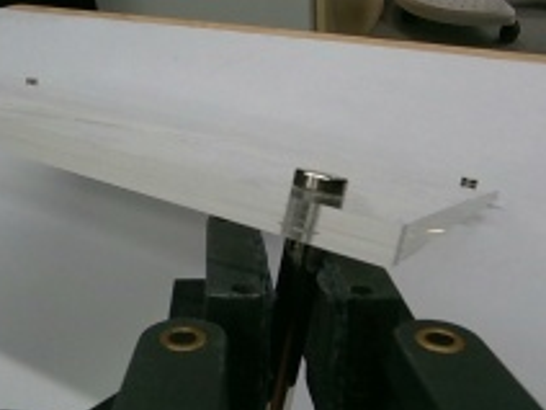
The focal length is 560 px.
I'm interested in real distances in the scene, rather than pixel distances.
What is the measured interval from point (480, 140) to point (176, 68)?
235 millimetres

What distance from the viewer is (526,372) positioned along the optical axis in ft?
0.704

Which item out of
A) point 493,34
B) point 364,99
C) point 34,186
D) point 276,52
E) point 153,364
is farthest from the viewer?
point 493,34

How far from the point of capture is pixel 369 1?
183.5 centimetres

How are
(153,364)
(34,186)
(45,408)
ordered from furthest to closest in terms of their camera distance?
(34,186), (45,408), (153,364)

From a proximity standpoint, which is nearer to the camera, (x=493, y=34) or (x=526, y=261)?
(x=526, y=261)

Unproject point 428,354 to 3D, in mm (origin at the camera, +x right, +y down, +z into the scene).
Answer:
(18, 18, 67)

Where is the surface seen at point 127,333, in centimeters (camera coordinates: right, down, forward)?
(-6.3, 5.6, 23.9)

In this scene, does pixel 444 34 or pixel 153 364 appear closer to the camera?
pixel 153 364

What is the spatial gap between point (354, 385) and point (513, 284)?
0.195 metres

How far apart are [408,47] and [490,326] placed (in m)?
0.268

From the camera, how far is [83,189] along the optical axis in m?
0.325

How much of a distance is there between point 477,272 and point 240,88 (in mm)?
222

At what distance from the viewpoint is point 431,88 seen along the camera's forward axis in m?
0.386

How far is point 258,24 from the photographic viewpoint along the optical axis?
154.9 centimetres

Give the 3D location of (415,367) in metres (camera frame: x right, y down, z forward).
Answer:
(0.016, 0.019, 0.065)

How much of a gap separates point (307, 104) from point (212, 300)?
31.8 cm

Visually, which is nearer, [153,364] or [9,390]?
[153,364]

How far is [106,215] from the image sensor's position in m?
0.305

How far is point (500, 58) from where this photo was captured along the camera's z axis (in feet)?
1.363

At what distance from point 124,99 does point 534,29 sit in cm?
175.6

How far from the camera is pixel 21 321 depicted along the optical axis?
0.248 m

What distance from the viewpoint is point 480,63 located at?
409mm
